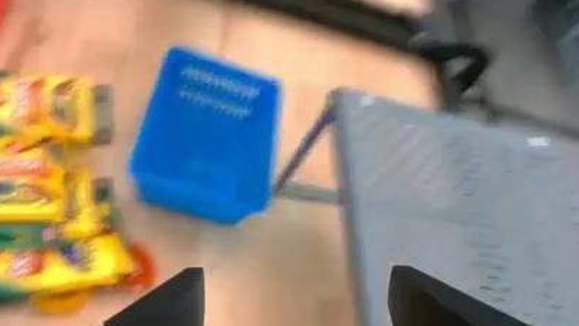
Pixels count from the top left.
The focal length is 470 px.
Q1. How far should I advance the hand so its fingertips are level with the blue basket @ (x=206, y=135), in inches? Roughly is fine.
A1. 14 inches

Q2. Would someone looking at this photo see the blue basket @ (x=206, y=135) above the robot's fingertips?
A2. yes

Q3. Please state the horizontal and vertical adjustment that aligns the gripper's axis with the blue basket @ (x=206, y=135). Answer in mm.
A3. left by 56 millimeters, then down by 43 millimeters

